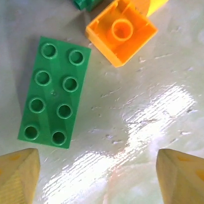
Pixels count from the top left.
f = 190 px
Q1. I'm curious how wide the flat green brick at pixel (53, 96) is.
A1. 30 millimetres

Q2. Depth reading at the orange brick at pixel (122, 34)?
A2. 120 millimetres

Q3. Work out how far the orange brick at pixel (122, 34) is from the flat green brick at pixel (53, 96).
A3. 57 millimetres

